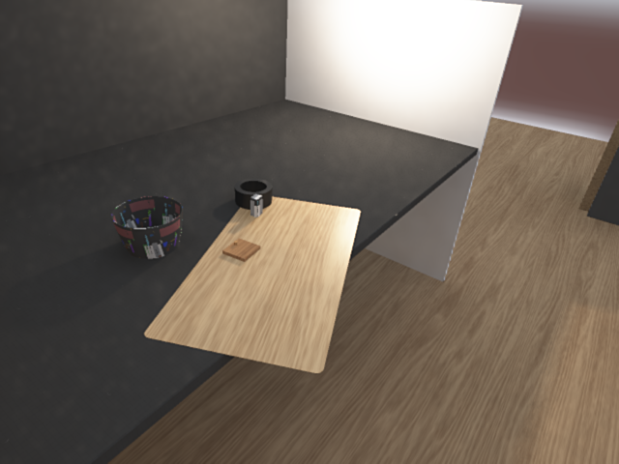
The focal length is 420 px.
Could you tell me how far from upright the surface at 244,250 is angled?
about 89 degrees
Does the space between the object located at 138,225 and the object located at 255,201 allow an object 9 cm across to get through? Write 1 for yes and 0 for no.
1
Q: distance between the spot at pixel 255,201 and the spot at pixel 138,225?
about 30 cm
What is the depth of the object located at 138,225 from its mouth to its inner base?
about 9 cm
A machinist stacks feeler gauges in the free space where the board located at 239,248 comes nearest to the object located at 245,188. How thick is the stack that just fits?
about 16 cm
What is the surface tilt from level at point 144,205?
about 83 degrees
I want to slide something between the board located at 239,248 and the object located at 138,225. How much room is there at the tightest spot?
about 11 cm
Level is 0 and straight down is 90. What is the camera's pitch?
about 32 degrees
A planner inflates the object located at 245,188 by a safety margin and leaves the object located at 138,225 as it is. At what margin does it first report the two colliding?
about 20 cm
